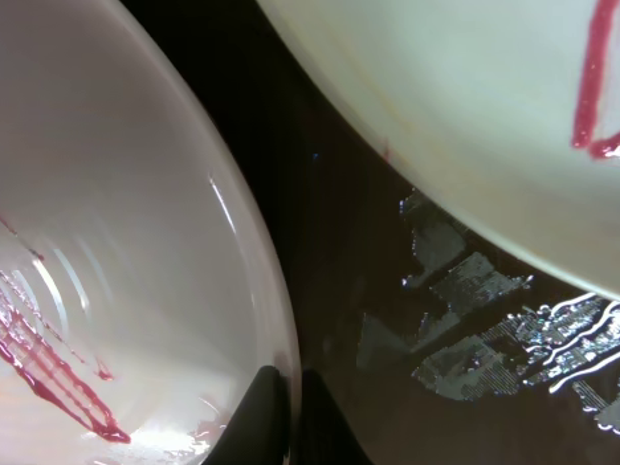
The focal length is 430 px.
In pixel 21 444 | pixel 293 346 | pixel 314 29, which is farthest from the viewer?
pixel 21 444

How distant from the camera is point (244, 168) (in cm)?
8.3

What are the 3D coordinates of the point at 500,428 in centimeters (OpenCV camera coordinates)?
(4.5, 4.7, 10.4)

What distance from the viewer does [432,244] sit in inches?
3.42

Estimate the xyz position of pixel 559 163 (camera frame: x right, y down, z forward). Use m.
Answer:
(0.043, -0.012, 0.075)

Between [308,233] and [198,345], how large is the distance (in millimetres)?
39

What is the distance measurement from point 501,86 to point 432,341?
5.4 centimetres

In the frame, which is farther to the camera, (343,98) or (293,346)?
(293,346)

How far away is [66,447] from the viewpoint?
124 mm

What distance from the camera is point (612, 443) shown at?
3.97 inches

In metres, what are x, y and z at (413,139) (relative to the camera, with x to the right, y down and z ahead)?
(0.018, -0.016, 0.075)

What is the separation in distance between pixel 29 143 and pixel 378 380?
9.4 centimetres

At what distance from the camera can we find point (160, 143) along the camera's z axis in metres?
0.08

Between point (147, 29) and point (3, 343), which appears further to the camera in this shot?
point (3, 343)

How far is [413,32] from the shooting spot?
0.07 metres

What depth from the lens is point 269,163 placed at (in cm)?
8.1

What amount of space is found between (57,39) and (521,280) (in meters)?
0.10

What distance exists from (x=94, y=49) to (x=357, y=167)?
0.05 meters

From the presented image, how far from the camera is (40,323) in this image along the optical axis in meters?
0.11

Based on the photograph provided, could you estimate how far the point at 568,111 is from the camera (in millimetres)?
72

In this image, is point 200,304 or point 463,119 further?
point 200,304

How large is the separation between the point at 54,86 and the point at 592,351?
4.77 inches

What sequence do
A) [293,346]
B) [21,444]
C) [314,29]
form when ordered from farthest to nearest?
[21,444], [293,346], [314,29]
